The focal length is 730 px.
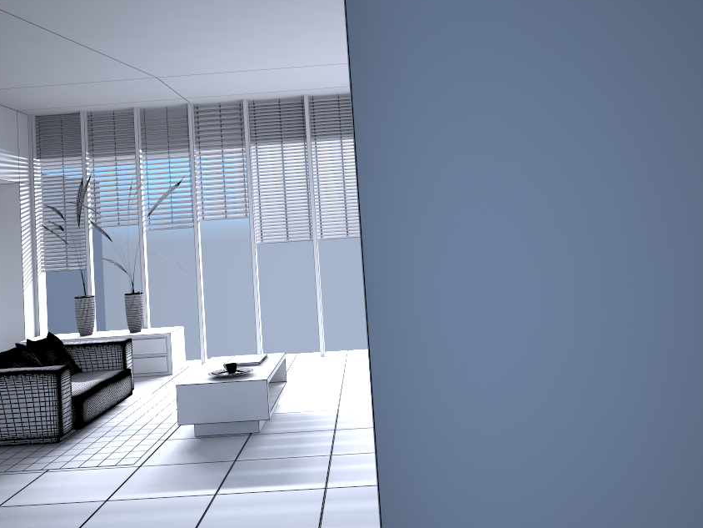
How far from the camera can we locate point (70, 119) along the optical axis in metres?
8.65

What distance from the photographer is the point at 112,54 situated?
6.17 metres

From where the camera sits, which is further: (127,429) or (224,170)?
(224,170)

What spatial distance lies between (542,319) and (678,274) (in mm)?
446

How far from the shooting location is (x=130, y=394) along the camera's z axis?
6.64 meters

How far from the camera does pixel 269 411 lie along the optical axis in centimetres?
531

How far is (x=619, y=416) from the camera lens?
7.72ft

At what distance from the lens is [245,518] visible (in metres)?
3.77

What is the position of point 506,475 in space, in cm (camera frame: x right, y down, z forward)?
(48, 65, 237)

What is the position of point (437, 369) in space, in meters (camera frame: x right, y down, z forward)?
(0.27, 0.33, 2.36)

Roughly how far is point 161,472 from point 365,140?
3.06m

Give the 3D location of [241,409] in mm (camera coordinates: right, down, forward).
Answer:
(-772, 1011, 5290)

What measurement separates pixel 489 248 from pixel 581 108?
54 cm

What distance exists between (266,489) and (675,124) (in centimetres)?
292

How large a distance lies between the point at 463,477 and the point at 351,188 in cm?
646

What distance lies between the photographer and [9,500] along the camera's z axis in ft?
14.0

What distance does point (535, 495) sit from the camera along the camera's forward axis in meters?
2.37

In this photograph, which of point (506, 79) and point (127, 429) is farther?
point (127, 429)

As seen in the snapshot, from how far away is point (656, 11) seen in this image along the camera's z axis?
7.55 feet

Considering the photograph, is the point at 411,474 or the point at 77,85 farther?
the point at 77,85

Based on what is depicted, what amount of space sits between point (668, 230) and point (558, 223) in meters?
0.34

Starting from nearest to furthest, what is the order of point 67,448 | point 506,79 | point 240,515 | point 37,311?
point 506,79
point 240,515
point 67,448
point 37,311

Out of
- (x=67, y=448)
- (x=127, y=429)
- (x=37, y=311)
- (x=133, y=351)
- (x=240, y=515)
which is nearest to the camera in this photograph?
(x=240, y=515)
